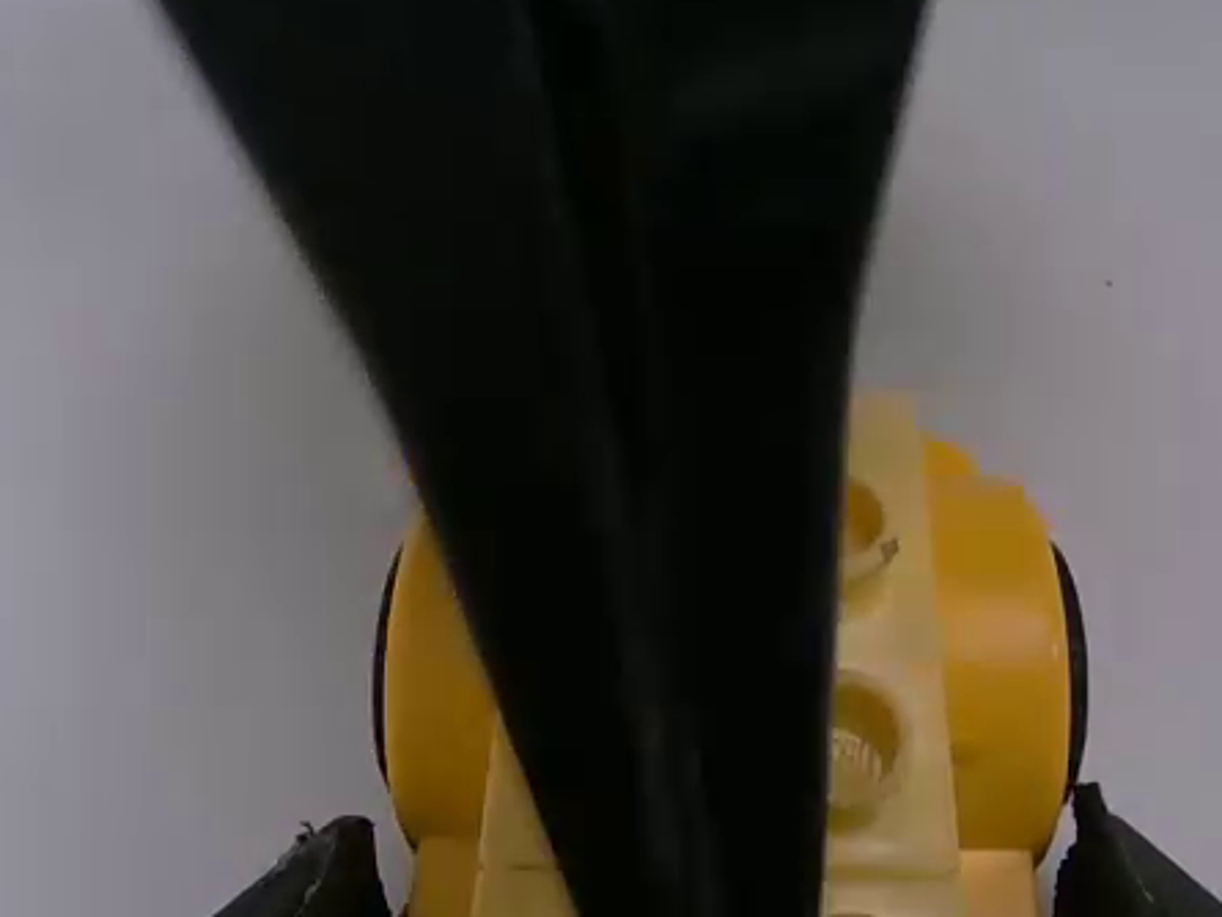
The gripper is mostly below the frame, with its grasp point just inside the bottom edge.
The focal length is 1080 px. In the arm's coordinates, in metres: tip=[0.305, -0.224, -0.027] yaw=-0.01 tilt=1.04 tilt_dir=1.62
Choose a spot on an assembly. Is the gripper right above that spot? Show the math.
Assembly: at (882, 775)
Going straight down, the gripper lands at: (701, 885)
Offset right in the image ≈ 0.014 m
Offset up in the image ≈ 0.000 m
Image right, in the arm's axes = (cos(yaw), sin(yaw)) = (cos(-0.01), sin(-0.01)) = (1.000, -0.010)
Image up, in the arm's axes = (-sin(yaw), cos(yaw)) = (0.010, 1.000)
Move = offset right × image right + offset up × image up = 0.014 × (1.000, -0.010) + 0.000 × (0.010, 1.000) = (0.014, 0.000) m
Target = tip + move = (0.305, -0.224) + (0.014, 0.000) = (0.319, -0.224) m
Distance to move = √(0.014² + 0.000²) = 0.014 m
Lined up (within 0.02 m)? 0.014 < 0.02, so yes
